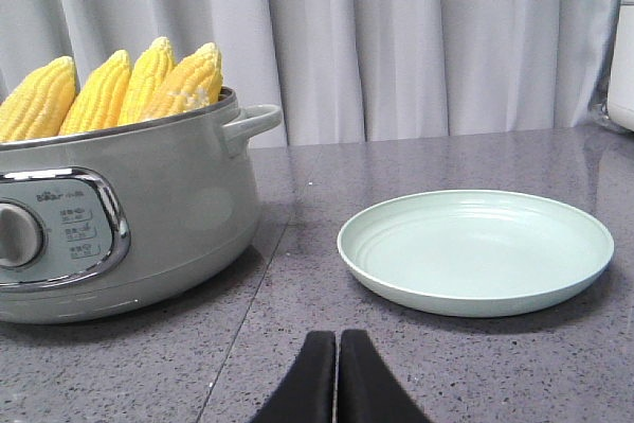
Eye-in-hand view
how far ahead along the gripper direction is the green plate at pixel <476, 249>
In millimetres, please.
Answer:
285
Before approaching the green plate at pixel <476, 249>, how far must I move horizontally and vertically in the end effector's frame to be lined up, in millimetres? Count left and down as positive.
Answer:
-113, 88
